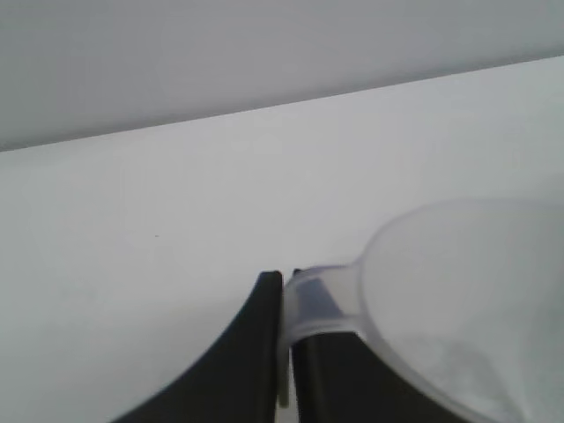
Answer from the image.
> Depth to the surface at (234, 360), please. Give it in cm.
7.8
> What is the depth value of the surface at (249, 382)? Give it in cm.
7.1
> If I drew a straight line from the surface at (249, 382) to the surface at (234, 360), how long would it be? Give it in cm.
0.8
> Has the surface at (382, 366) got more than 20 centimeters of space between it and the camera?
no
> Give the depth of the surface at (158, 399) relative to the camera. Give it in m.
0.066
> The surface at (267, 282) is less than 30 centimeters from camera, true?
yes
